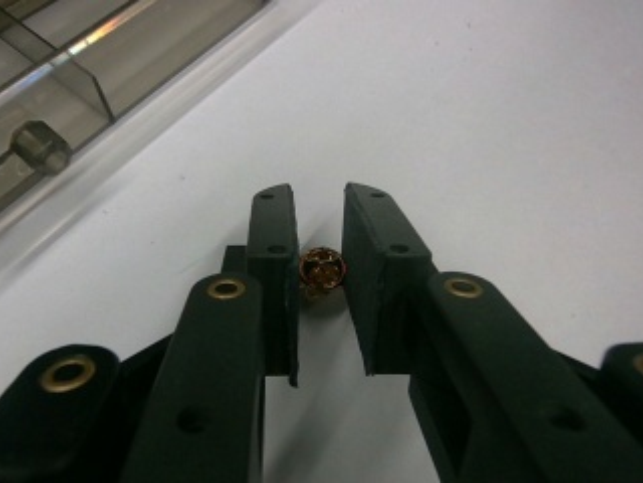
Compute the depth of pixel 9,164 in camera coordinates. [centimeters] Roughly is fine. Approximately 10 cm.
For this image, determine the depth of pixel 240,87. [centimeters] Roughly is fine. Looks like 14 cm.
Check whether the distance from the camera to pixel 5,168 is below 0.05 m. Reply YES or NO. NO
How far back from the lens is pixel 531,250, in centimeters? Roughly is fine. 12 cm or so.
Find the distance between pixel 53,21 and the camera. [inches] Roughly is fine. It's 6 in away.
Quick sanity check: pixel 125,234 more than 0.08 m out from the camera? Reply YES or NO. YES
